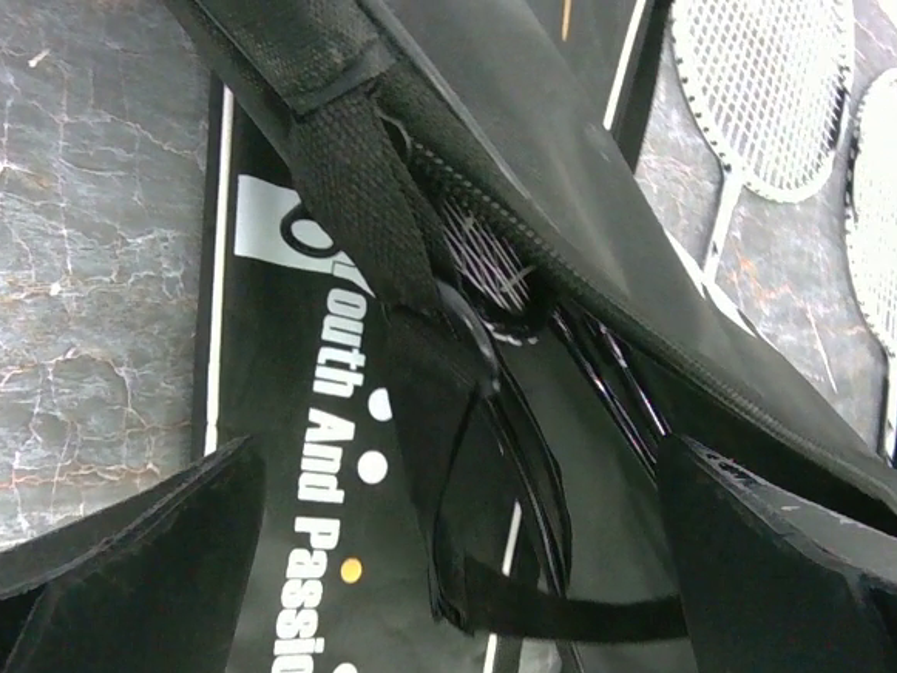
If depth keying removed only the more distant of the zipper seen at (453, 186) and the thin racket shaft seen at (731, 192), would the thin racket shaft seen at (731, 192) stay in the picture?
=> no
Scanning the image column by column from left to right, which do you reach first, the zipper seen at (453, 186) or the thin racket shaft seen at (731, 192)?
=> the zipper
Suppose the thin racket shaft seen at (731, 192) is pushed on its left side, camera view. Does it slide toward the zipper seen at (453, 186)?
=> no
